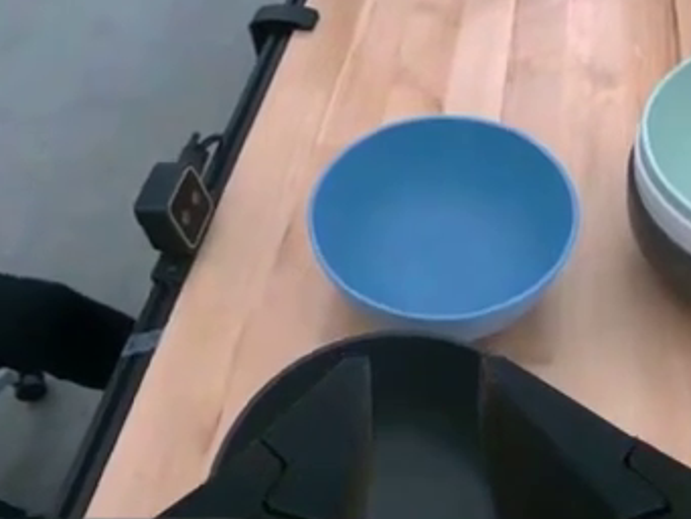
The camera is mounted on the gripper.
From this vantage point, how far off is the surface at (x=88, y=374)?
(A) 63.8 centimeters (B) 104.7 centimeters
B
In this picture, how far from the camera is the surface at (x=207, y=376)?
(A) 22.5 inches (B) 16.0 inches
B
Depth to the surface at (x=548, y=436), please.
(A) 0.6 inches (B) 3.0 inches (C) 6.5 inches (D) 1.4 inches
B
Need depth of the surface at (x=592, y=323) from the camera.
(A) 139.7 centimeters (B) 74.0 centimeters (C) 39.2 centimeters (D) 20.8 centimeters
C
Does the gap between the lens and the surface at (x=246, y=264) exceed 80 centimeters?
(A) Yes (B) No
B
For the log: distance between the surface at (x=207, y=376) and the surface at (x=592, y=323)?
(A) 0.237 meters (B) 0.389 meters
A
